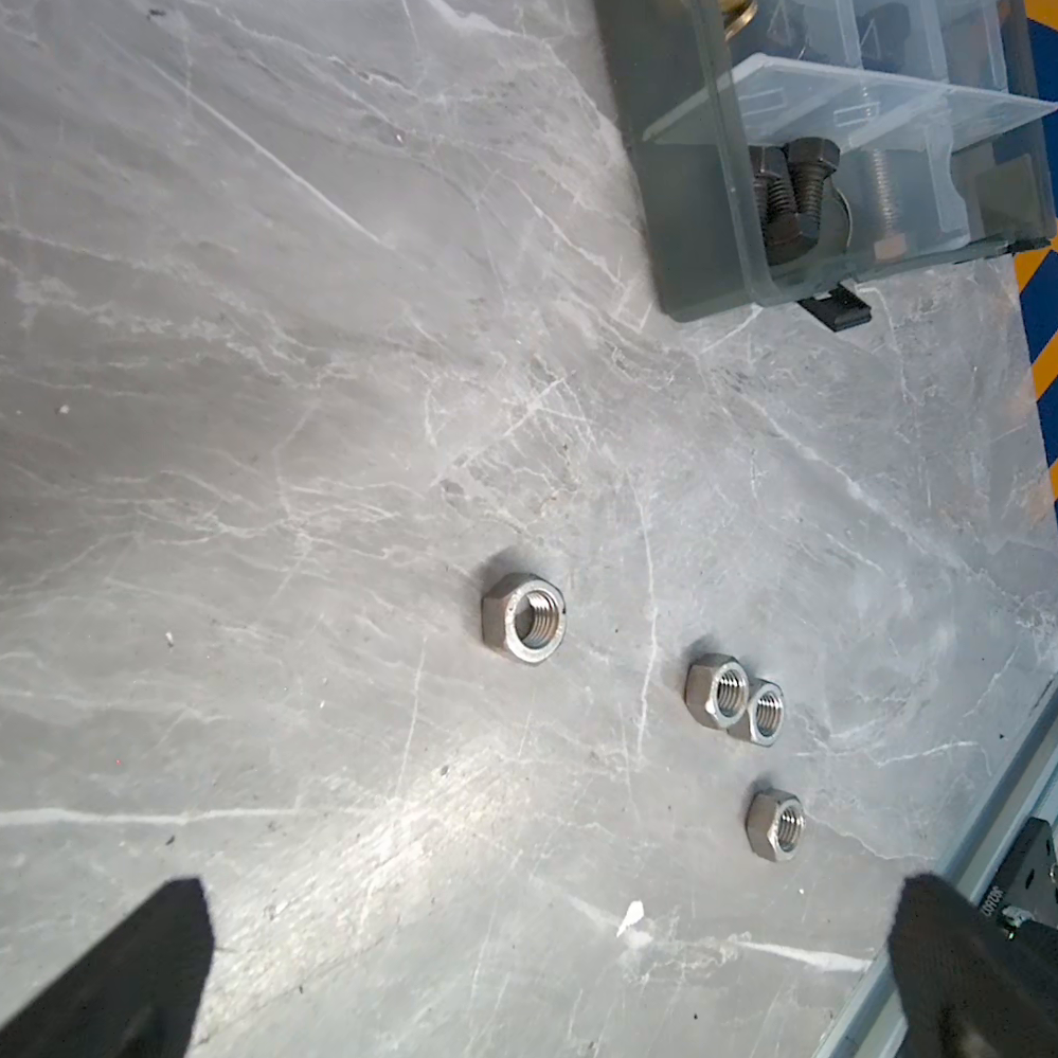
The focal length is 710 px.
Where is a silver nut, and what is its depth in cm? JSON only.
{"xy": [520, 607], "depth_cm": 22.0}
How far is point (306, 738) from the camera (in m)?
0.181
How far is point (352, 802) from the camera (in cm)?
18.8
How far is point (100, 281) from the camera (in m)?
0.158
